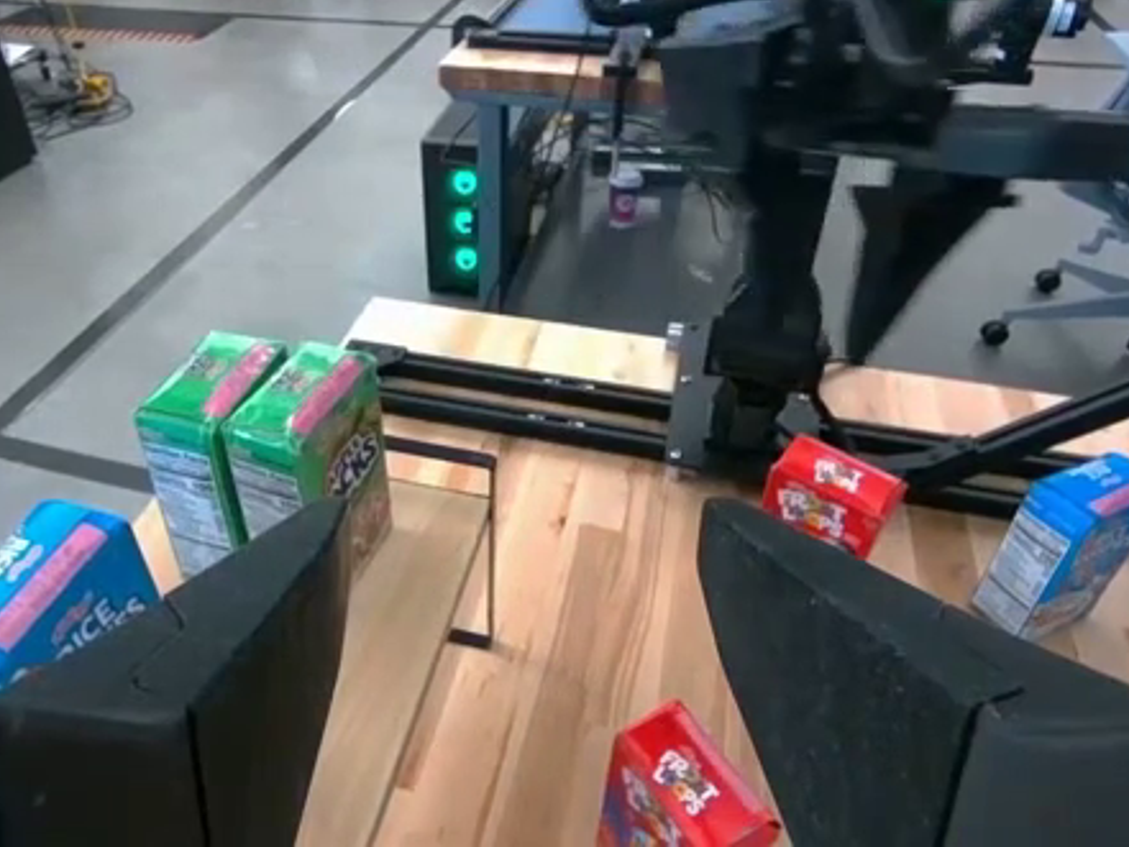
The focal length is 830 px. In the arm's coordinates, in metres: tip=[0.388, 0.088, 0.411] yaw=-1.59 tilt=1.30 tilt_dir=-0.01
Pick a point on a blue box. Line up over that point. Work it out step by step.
Blue box: at (60, 587)
Spot straight below the gripper: below the image
Gap right in the image ≈ -0.160 m
Gap up in the image ≈ 0.123 m
Image right, in the arm's axes = (cos(yaw), sin(yaw)) = (cos(-1.59), sin(-1.59)) = (-0.019, -1.000)
Image up, in the arm's axes = (-sin(yaw), cos(yaw)) = (1.000, -0.019)
Move = gap right × image right + gap up × image up = -0.160 × (-0.019, -1.000) + 0.123 × (1.000, -0.019) = (0.126, 0.158) m
Goal = tip + move = (0.388, 0.088) + (0.126, 0.158) = (0.514, 0.246) m
Length of the move = √(0.126² + 0.158²) = 0.202 m
Already lined up (within 0.02 m)? 0.202 ≥ 0.02, so no
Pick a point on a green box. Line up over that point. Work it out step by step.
Green box: at (185, 413)
Spot straight below the gripper: below the image
Gap right in the image ≈ -0.139 m
Gap up in the image ≈ 0.219 m
Image right, in the arm's axes = (cos(yaw), sin(yaw)) = (cos(-1.59), sin(-1.59)) = (-0.019, -1.000)
Image up, in the arm's axes = (-sin(yaw), cos(yaw)) = (1.000, -0.019)
Move = gap right × image right + gap up × image up = -0.139 × (-0.019, -1.000) + 0.219 × (1.000, -0.019) = (0.222, 0.135) m
Goal = tip + move = (0.388, 0.088) + (0.222, 0.135) = (0.610, 0.223) m
Length of the move = √(0.222² + 0.135²) = 0.260 m
Already lined up (within 0.02 m)? 0.260 ≥ 0.02, so no
